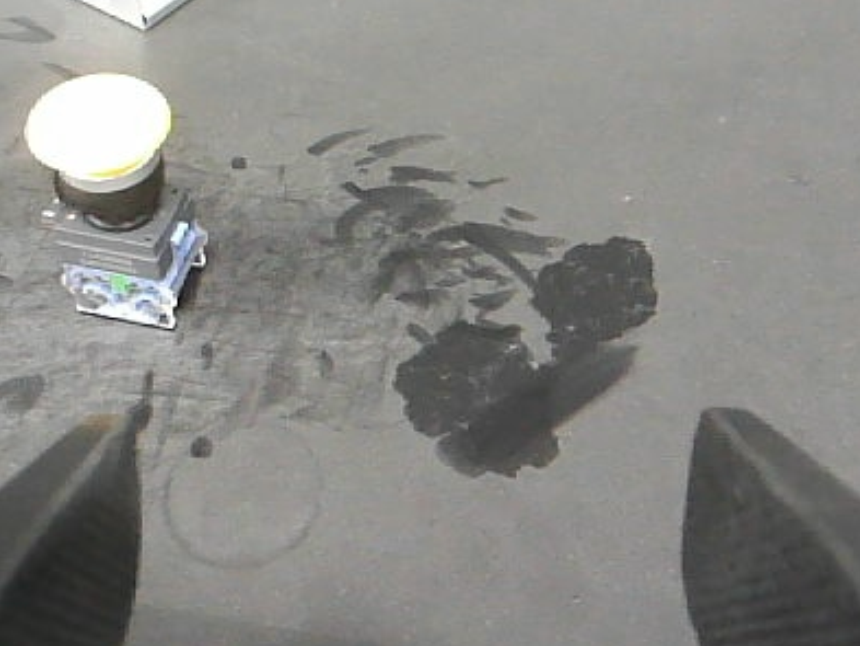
- the yellow switch @ column 106, row 180 forward distance from tips along the gripper's axis: 7.1 in.
- the yellow switch @ column 106, row 180 side relative to gripper (left/right): Left.
